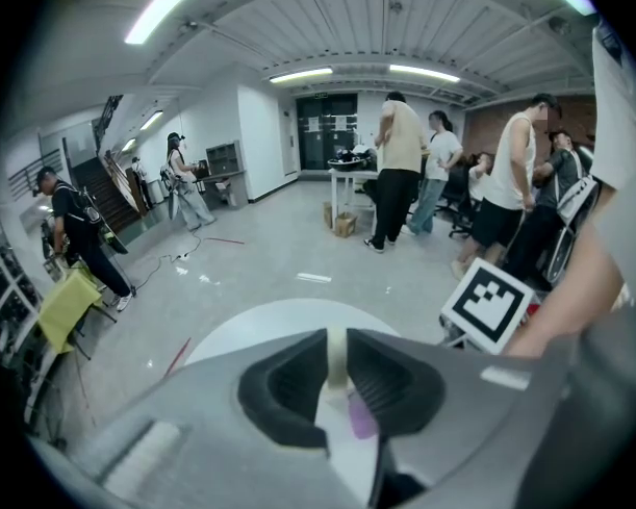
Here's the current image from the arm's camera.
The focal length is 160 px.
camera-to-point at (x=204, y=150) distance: 2.84 meters
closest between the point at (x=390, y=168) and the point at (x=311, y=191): The point at (x=390, y=168)
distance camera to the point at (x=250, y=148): 2.82 meters
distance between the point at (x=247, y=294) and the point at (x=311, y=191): 3.23 meters
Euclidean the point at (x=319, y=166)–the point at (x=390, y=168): 4.52 meters
